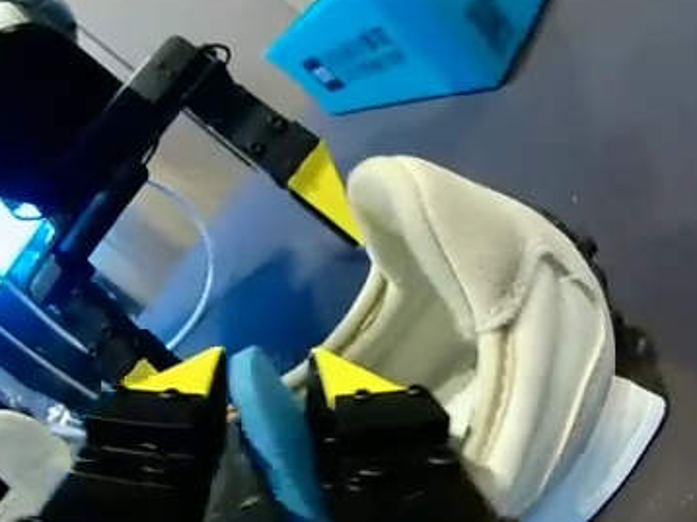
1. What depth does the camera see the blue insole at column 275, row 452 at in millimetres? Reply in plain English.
The depth is 86 mm.
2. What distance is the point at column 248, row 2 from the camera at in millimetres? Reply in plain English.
Around 1421 mm.
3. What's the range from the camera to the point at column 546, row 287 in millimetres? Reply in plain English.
85 mm.
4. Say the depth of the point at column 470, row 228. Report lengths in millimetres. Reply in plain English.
Roughly 83 mm.
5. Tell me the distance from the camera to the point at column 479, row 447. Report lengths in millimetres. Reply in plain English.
I'd estimate 81 mm.
